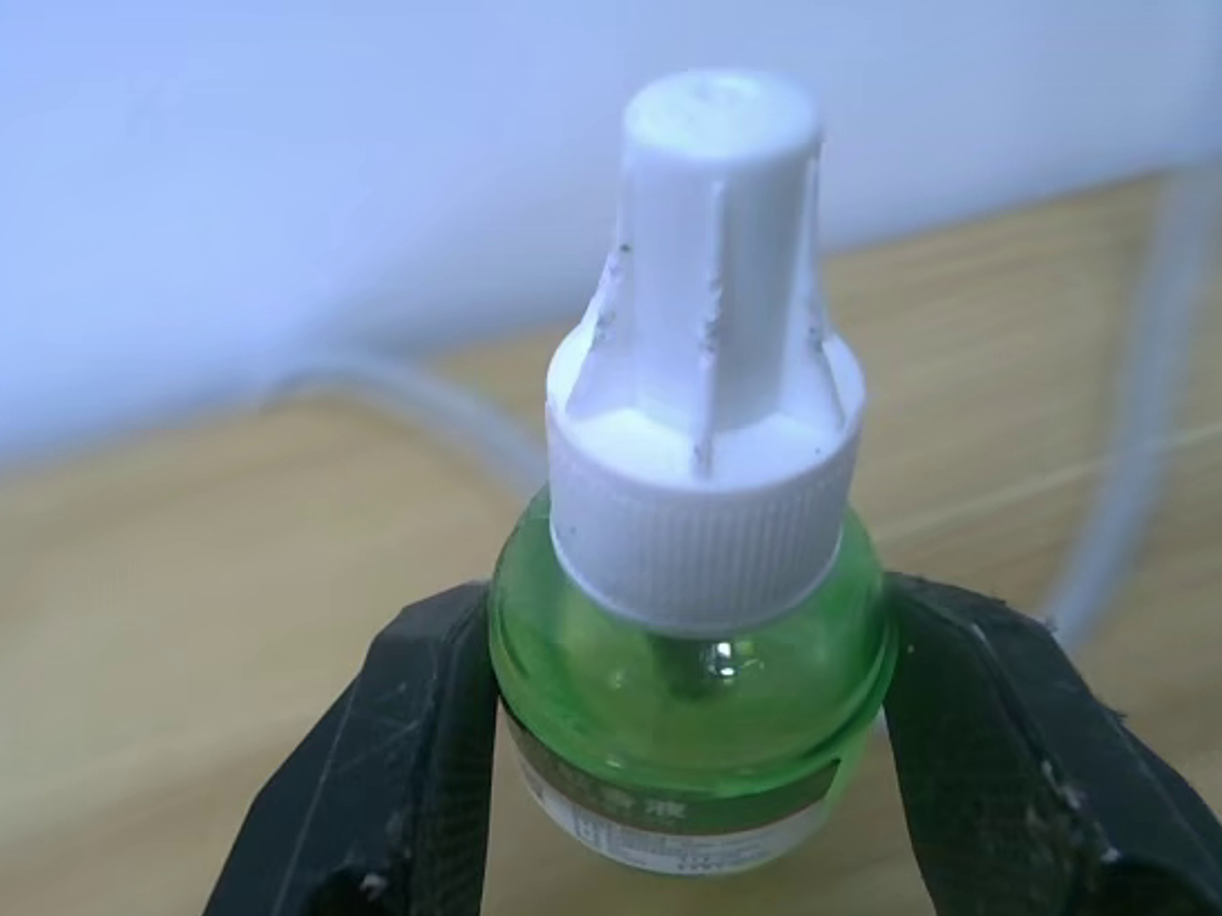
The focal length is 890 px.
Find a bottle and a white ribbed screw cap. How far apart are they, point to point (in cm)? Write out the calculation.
Bottle: pixel (693, 635), depth: about 7.2 cm
White ribbed screw cap: pixel (702, 389), depth: about 6.1 cm
Difference across the image: about 1.8 cm
Depth difference = 7.2 - 6.1 = 1.1 cm
Straight-line distance = sqrt(difference across the image^2 + depth difference^2) = sqrt(1.8^2 + 1.1^2) = 2.1 cm
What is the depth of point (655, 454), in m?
0.063
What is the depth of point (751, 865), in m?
0.088
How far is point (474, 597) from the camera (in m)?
0.085
